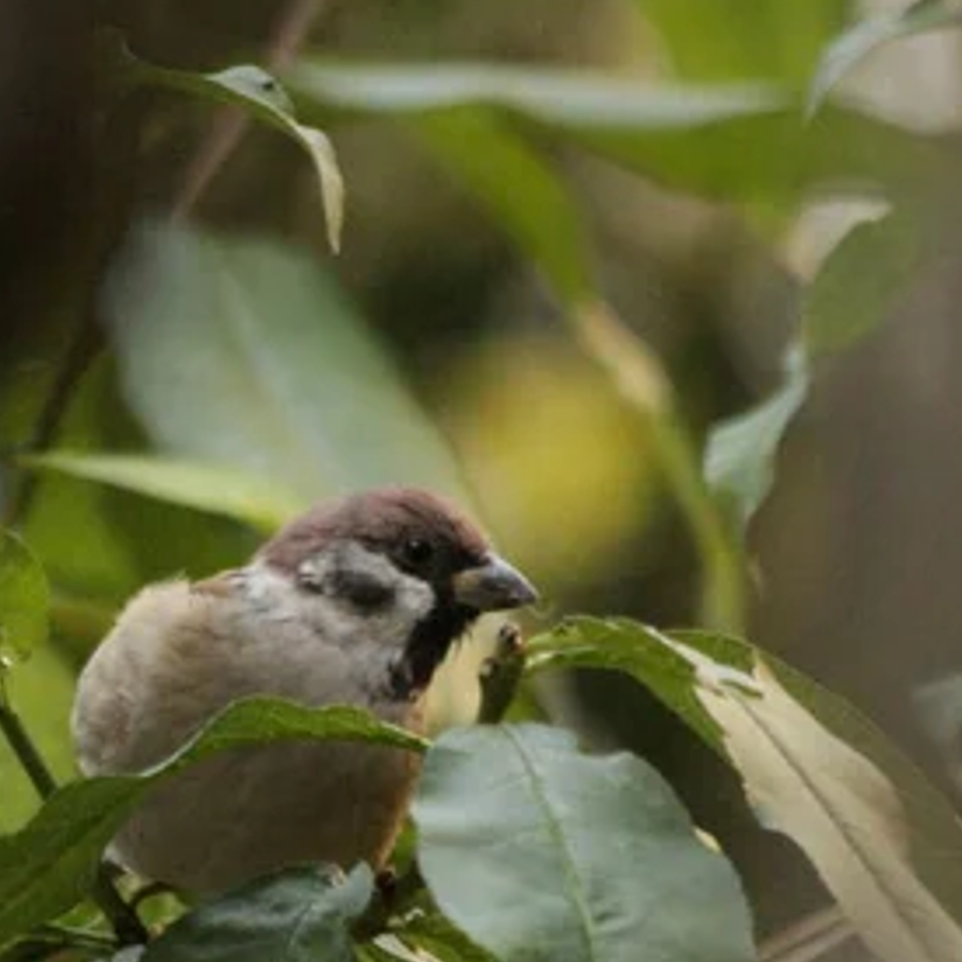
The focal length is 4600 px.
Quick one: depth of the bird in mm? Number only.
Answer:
612
